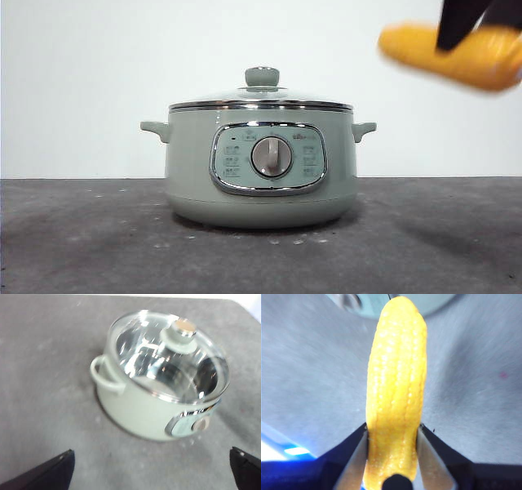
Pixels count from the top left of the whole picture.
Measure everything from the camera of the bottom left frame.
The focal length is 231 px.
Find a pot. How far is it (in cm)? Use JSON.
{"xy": [154, 409], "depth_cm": 36.8}
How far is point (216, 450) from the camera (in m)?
0.50
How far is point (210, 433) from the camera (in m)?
0.52
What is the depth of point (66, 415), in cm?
43.9
